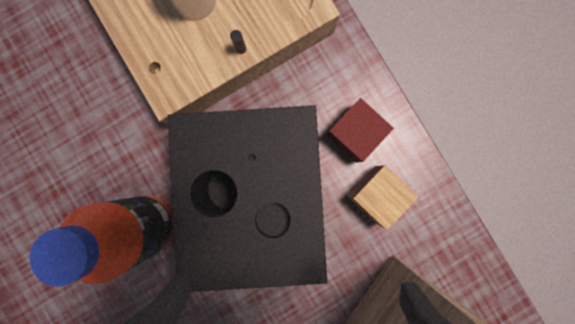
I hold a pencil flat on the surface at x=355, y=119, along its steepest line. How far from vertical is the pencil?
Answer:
90°.
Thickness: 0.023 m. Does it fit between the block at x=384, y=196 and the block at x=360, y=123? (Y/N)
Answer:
N.
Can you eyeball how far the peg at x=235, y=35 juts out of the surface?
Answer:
0.028 m.
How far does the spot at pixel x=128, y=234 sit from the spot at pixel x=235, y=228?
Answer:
0.065 m.
